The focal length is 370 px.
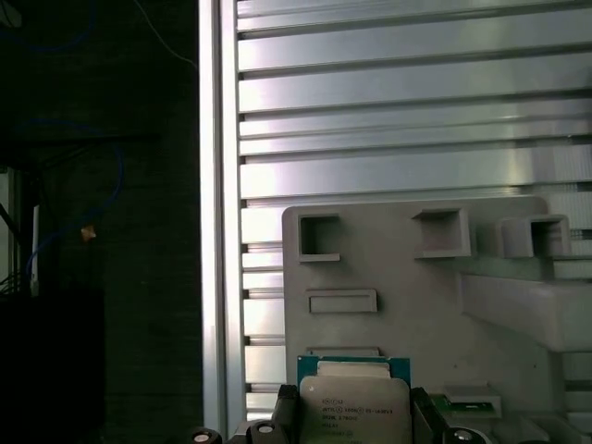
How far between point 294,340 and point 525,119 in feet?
0.900

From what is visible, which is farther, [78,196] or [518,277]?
[78,196]

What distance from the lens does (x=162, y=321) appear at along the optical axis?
1.286 m

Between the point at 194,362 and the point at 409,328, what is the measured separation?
1128mm

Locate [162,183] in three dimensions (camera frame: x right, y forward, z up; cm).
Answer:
(-48.1, 130.9, 15.7)

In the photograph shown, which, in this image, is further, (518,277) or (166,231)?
(166,231)

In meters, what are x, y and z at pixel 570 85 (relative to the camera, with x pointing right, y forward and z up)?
(0.235, 0.312, 0.122)

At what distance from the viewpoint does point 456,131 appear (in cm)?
31.5

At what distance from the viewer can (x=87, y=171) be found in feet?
4.363

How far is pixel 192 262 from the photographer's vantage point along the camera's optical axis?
128.5 centimetres

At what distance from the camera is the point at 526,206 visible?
30.7 cm

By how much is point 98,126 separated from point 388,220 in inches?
53.61

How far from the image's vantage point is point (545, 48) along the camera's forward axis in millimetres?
314

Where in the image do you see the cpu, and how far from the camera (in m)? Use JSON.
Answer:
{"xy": [356, 400], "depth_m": 0.141}

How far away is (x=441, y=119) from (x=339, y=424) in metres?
0.267

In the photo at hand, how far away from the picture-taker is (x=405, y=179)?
0.315 meters

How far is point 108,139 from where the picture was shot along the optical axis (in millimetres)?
1325

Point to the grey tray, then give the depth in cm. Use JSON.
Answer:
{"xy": [388, 268], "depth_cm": 30.9}
